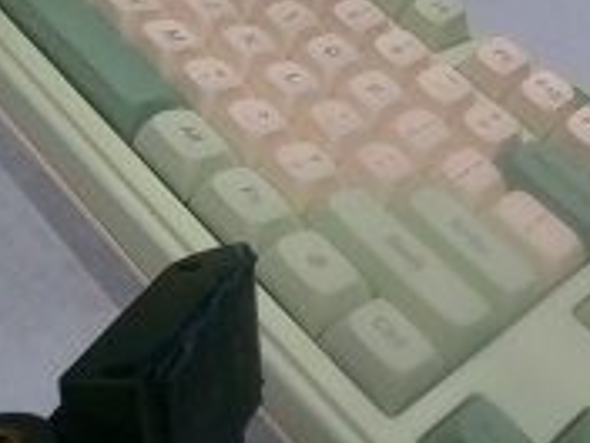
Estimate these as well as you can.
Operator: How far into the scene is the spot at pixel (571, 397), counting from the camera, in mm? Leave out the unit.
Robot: 154
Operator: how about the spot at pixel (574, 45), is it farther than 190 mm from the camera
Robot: Yes.
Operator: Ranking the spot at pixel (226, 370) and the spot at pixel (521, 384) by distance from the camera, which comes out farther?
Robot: spot at pixel (521, 384)
